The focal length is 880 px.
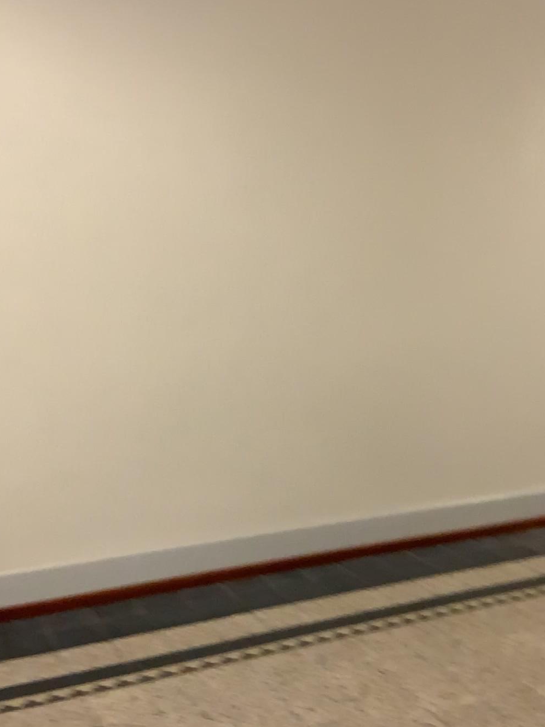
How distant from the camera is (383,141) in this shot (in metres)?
4.28

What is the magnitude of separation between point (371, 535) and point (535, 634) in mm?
1118

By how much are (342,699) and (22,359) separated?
1827mm

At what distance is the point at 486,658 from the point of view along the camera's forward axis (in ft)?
10.7

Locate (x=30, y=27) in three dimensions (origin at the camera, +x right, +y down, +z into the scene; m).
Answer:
(-0.97, -1.35, 3.50)

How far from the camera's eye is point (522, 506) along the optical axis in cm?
486

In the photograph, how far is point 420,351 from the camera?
14.8 ft

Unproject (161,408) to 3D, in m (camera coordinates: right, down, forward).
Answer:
(-0.49, 0.20, 3.92)

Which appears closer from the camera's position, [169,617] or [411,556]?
[169,617]

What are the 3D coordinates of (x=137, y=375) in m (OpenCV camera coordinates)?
(-0.59, 0.05, 3.85)

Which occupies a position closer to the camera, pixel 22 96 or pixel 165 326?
pixel 22 96

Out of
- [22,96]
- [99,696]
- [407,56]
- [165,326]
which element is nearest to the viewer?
[99,696]

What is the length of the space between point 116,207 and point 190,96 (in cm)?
60

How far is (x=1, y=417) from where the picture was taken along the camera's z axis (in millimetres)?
3612

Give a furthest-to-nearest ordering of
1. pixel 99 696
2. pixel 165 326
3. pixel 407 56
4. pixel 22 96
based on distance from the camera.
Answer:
pixel 407 56 → pixel 165 326 → pixel 22 96 → pixel 99 696

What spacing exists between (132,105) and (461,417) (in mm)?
2308

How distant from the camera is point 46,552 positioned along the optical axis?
12.3 ft

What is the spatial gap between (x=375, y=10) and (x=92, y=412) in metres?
2.33

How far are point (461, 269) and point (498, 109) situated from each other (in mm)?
860

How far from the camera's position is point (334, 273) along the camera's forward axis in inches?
167

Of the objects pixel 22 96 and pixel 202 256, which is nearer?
pixel 22 96

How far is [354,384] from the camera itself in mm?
4344

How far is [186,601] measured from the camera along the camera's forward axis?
3808mm
